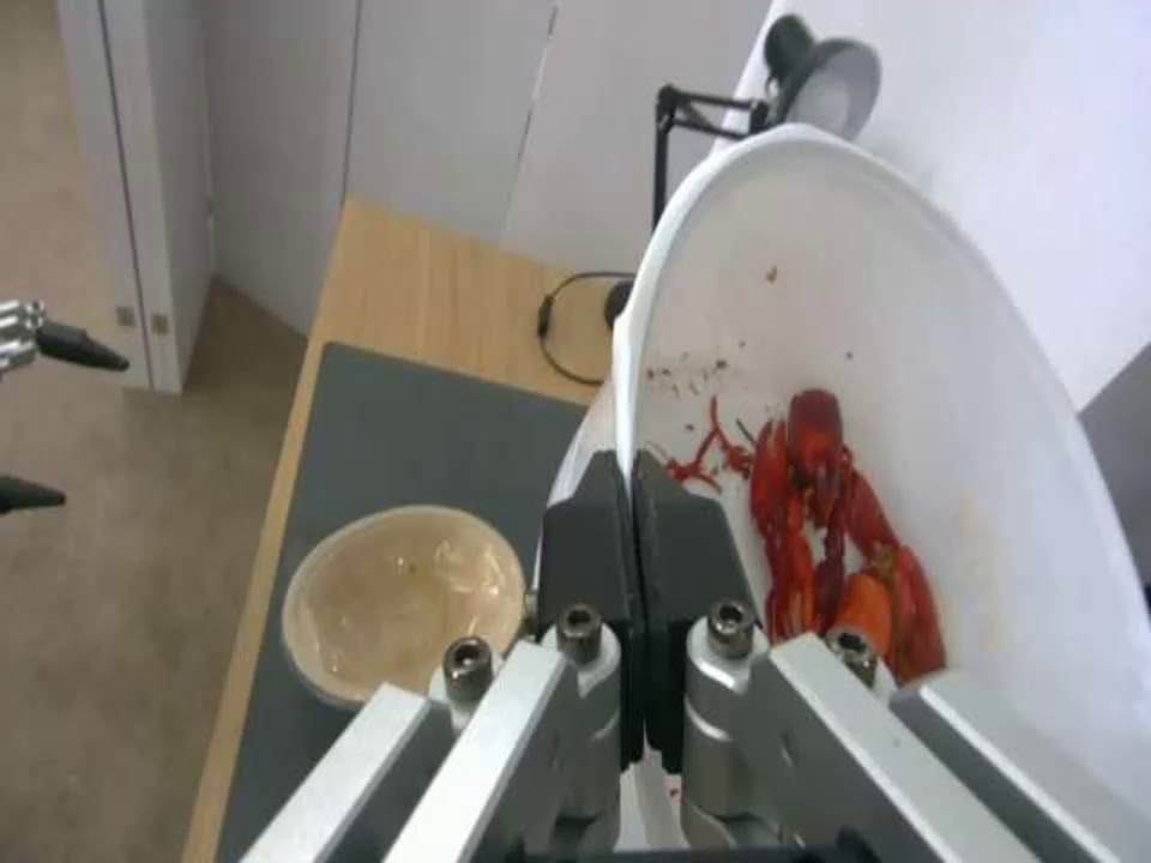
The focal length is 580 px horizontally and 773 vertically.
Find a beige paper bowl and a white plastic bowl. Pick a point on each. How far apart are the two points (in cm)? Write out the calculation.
Beige paper bowl: at (409, 579), depth ≈ 57.2 cm
White plastic bowl: at (793, 249), depth ≈ 20.6 cm
Offset in the image plane ≈ 28.8 cm
Depth offset = 57.2 - 20.6 = 36.6 cm
Total distance = sqrt(offset in the image plane^2 + depth offset^2) = sqrt(28.8^2 + 36.6^2) = 46.6 cm
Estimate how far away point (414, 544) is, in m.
0.572
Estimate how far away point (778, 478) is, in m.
0.217
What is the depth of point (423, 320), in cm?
81.5
